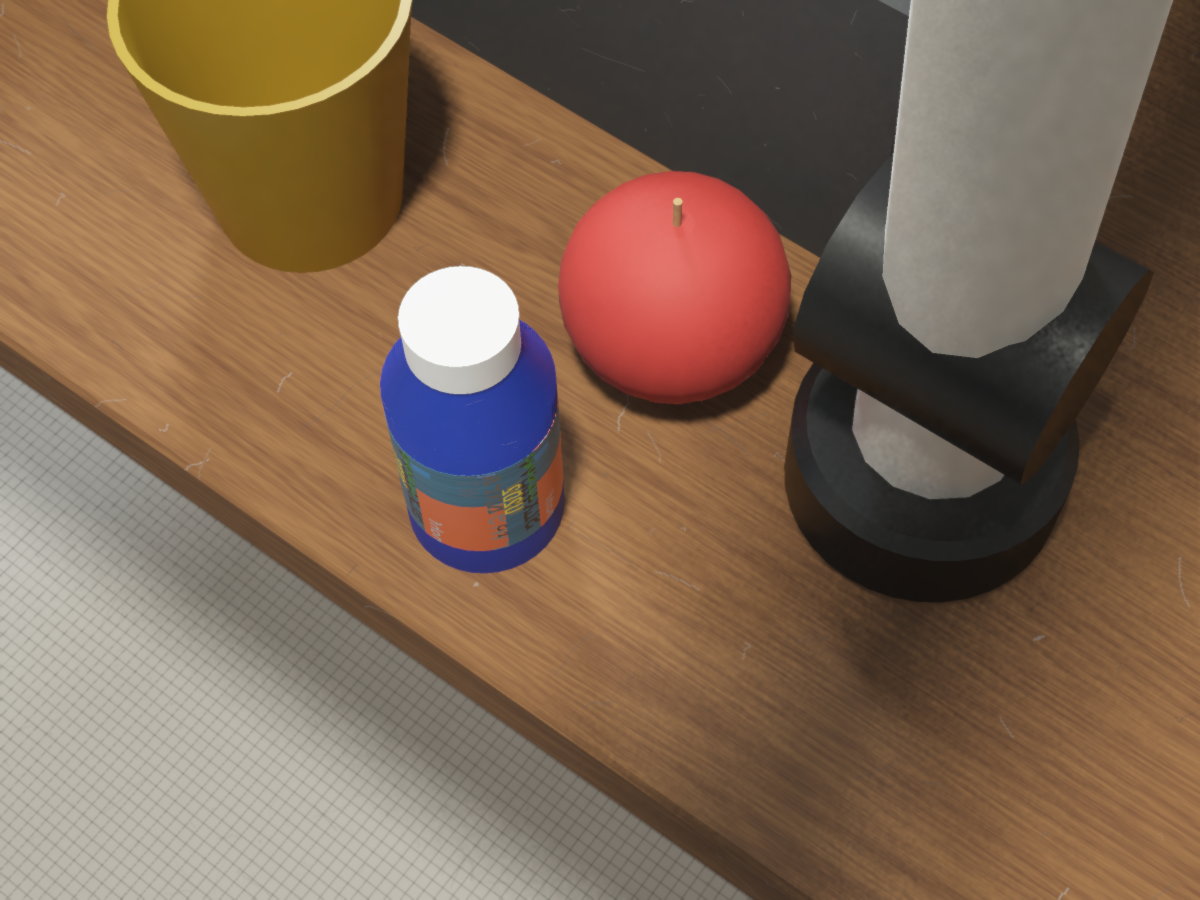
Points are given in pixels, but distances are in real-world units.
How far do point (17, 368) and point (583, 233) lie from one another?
0.652 ft

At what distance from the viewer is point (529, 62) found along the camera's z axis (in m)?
0.60

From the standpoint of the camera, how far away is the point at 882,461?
49.0 cm

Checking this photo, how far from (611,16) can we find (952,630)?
0.21 meters

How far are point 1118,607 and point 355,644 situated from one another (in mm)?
1065

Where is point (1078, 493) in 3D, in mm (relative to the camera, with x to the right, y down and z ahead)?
(143, 13, 532)

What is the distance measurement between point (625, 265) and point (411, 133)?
135 millimetres

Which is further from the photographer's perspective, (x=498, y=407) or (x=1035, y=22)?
(x=498, y=407)

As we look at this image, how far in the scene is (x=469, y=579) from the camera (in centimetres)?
52.1

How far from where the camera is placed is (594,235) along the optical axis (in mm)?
512

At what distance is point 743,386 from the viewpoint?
1.812ft

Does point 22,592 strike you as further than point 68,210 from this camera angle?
Yes

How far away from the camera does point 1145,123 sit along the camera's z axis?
601mm

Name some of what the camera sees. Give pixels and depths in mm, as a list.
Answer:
- cup [287, 156]: 510 mm

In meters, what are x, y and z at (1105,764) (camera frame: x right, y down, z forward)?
(0.139, 0.086, 0.491)

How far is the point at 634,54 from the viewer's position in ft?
1.83

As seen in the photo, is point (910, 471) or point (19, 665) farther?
point (19, 665)

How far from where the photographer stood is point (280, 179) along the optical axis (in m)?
0.52
